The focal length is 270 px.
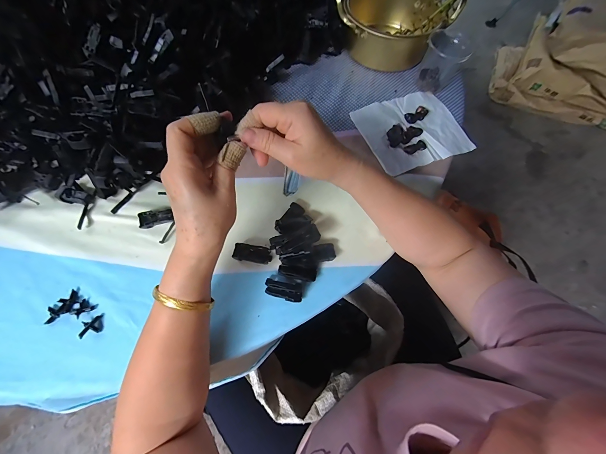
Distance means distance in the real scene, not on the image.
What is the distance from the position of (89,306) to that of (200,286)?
17.7 centimetres

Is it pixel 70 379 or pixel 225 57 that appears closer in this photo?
pixel 70 379

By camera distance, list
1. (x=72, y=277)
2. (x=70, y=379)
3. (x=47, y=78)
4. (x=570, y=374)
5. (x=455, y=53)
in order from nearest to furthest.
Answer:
(x=570, y=374) < (x=70, y=379) < (x=72, y=277) < (x=47, y=78) < (x=455, y=53)

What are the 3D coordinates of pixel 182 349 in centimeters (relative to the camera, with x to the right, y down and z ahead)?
(-10.9, 11.1, 24.0)

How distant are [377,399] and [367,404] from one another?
0.039 ft

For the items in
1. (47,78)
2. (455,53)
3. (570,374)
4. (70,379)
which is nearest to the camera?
(570,374)

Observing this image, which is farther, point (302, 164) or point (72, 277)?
point (72, 277)

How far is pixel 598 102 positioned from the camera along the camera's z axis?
5.188 feet

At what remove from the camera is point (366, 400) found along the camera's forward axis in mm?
297

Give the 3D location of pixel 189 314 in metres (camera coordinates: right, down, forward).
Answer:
(-0.104, 0.081, 0.243)

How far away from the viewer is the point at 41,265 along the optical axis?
33.2cm

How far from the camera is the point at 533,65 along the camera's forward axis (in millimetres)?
1621

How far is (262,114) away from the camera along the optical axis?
235 millimetres

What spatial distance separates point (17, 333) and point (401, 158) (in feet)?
1.761

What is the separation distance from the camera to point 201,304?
0.249m

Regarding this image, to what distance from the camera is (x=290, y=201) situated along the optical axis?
0.364 metres

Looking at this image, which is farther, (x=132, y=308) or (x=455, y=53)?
(x=455, y=53)

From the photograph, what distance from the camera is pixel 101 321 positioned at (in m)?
0.309

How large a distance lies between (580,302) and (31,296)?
1825mm

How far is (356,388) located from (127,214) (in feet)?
1.227

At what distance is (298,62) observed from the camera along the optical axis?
49.1cm

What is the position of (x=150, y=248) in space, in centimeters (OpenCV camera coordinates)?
(-19.6, 2.7, 34.1)

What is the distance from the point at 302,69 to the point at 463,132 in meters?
0.303
